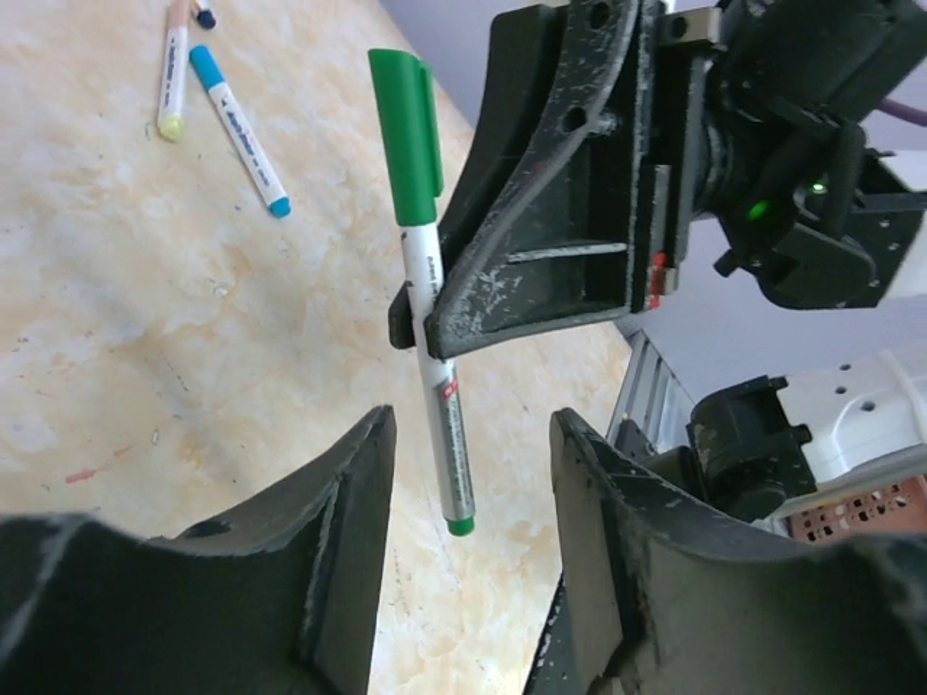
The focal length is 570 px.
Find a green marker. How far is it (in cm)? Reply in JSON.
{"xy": [400, 76], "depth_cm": 13.2}
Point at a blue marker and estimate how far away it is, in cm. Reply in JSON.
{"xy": [236, 123], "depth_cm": 34.1}
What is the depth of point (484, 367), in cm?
43.1
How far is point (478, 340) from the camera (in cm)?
16.0
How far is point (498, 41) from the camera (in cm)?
19.2
